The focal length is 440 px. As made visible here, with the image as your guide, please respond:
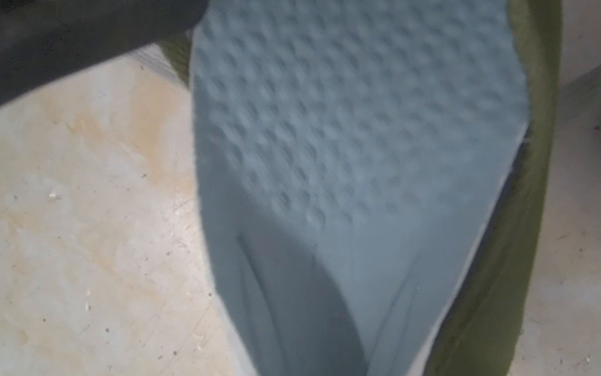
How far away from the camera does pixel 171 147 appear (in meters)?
0.195

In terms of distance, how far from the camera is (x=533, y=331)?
0.168 meters

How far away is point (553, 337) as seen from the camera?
0.167m

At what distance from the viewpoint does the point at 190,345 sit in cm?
20.6

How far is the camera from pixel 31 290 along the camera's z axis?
22.3 centimetres

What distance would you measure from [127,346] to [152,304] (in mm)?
25

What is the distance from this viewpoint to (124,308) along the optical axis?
0.212m

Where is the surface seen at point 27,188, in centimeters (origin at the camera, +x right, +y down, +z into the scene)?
(-12.6, 0.0, 21.5)

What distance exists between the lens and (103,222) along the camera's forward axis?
8.19 inches

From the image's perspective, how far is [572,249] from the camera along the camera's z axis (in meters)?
0.161

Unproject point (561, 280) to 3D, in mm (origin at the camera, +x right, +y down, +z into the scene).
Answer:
(101, 33, 163)

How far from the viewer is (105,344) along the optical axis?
0.218m

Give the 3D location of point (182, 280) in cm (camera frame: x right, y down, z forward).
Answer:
(-5.2, 3.9, 20.3)
